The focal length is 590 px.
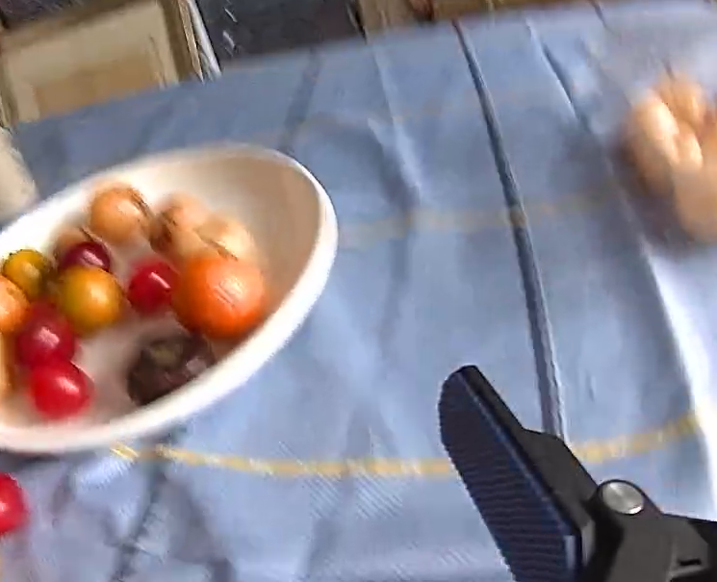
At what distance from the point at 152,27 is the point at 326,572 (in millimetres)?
1347

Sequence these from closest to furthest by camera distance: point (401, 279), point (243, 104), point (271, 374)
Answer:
1. point (271, 374)
2. point (401, 279)
3. point (243, 104)

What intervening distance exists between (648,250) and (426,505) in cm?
17.6

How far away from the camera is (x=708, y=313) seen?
0.248m

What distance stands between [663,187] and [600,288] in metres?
0.079

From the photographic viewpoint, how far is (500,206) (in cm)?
34.7

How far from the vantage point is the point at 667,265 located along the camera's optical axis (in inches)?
10.89

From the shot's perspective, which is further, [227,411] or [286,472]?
[227,411]

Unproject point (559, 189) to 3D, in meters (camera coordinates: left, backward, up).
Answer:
(-0.126, -0.346, 0.058)

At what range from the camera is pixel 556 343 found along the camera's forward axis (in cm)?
26.0

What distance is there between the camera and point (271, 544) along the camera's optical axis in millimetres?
211

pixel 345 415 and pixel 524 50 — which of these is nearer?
pixel 345 415

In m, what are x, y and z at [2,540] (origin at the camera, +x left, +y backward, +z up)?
(0.153, -0.219, -0.122)

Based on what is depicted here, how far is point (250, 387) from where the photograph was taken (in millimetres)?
276

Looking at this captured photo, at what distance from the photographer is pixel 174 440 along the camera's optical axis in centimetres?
25.8

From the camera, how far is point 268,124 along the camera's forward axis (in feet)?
1.685

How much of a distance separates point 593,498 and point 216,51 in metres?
1.493

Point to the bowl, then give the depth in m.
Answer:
(303, 197), 0.342 m
